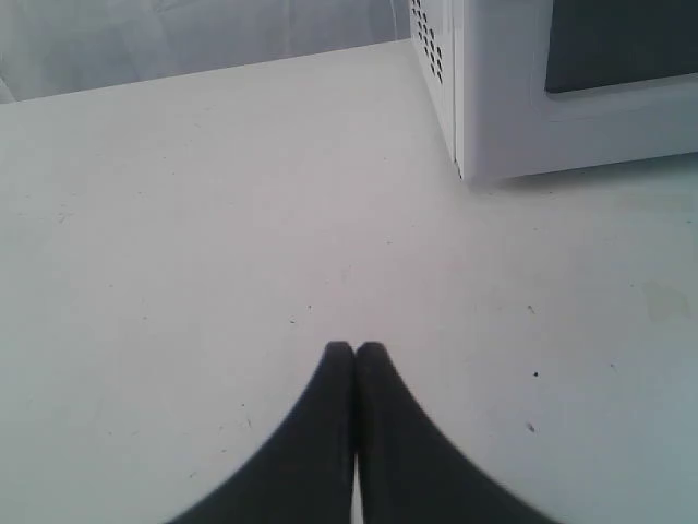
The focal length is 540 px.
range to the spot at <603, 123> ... 40 cm
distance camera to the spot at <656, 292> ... 34 cm
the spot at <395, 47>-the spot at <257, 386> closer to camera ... the spot at <257, 386>
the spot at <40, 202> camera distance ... 53 cm
